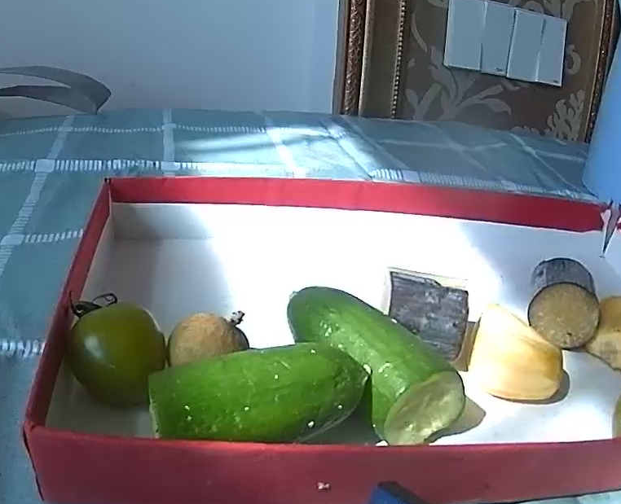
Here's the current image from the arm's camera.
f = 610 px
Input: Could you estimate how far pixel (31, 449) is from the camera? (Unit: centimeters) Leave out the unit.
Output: 14.6
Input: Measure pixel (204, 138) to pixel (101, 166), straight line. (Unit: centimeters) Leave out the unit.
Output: 11.1
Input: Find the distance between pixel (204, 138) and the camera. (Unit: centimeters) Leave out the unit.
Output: 49.4
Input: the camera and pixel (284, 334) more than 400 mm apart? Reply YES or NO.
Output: NO
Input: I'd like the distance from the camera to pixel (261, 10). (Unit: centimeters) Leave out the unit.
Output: 65.7
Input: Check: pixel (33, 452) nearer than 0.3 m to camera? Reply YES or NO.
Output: YES
